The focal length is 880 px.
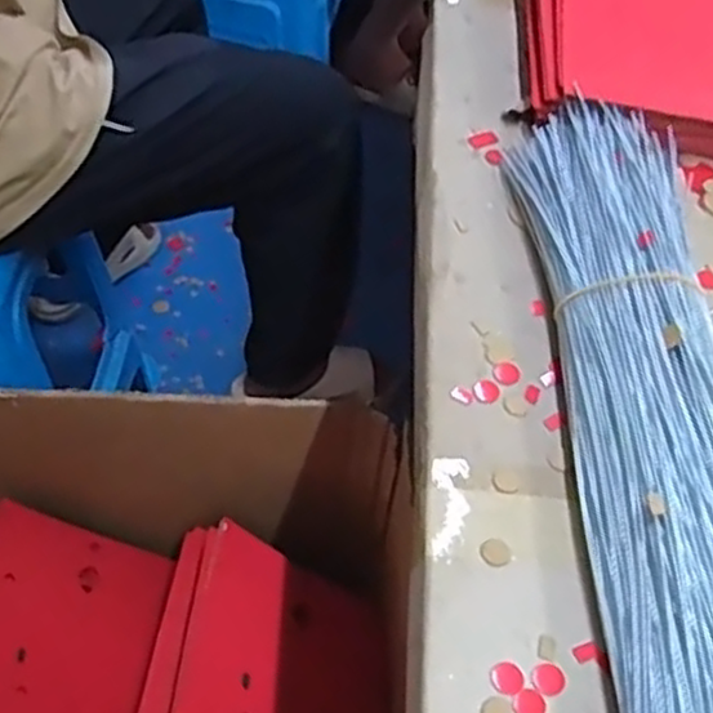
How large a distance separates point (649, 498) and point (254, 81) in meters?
0.67

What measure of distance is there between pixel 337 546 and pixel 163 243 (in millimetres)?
888

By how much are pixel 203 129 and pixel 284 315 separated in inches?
14.86

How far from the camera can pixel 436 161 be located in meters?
0.58

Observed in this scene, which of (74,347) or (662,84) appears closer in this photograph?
(662,84)

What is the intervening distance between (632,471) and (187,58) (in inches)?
26.76

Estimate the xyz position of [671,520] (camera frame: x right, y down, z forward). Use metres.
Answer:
(0.137, 0.072, 0.380)

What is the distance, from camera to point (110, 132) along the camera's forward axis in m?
0.86

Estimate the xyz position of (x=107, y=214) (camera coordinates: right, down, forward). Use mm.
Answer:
(-251, -141, 899)

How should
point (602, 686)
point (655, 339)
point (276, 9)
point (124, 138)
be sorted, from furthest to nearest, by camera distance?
1. point (276, 9)
2. point (124, 138)
3. point (655, 339)
4. point (602, 686)

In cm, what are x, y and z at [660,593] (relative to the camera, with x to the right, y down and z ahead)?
(12.8, 10.0, 36.3)

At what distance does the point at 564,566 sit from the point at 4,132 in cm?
62.7

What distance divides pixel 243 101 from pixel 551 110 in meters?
0.42

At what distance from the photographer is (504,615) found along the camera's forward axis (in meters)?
0.38

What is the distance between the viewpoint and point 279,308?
4.014ft

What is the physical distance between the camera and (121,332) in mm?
1245

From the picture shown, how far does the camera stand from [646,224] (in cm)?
50.3

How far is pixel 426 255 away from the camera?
1.746 feet

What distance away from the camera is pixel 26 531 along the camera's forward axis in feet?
2.94

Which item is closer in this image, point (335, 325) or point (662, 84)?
point (662, 84)

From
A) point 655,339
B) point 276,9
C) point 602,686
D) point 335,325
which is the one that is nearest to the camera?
point 602,686

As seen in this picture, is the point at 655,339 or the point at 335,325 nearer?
the point at 655,339

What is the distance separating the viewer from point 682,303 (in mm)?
467
